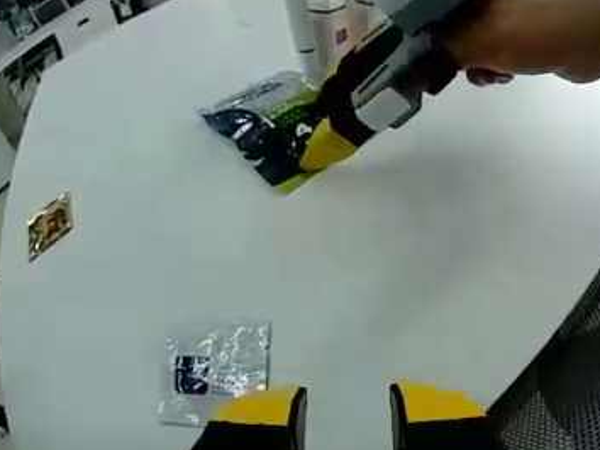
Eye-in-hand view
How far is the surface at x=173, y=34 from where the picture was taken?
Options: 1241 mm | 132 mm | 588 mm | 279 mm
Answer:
588 mm
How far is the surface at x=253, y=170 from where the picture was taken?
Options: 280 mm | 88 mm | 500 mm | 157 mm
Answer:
280 mm
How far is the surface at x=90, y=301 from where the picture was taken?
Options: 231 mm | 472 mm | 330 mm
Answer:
231 mm
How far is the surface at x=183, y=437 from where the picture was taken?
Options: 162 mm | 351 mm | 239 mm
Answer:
162 mm
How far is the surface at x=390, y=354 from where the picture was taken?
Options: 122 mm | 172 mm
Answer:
172 mm
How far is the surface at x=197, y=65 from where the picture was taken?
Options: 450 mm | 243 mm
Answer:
450 mm
